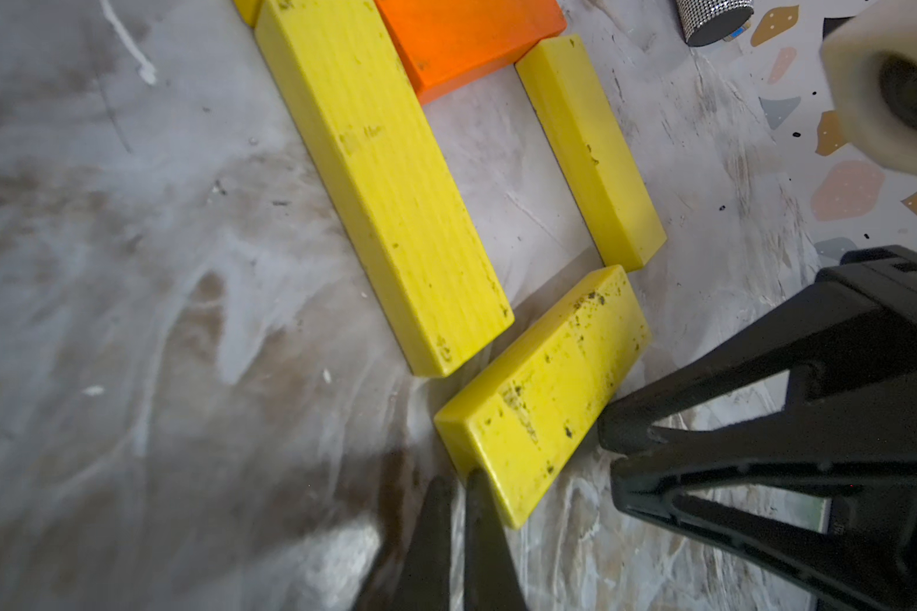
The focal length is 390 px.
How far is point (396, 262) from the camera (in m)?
0.088
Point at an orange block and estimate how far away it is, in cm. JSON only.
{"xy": [468, 17], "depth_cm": 12.0}
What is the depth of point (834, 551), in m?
0.102
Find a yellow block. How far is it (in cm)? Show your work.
Pixel: (557, 70)
Edges: (542, 40), (643, 265)
Apparent size = √((643 - 542)² + (265 - 40)²) = 247 px
Physical size ≈ 8.7 cm
Distance from the camera = focal length · physical size / apparent size = 390 · 8.7 / 247 = 13.7 cm
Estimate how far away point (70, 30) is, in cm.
7.4
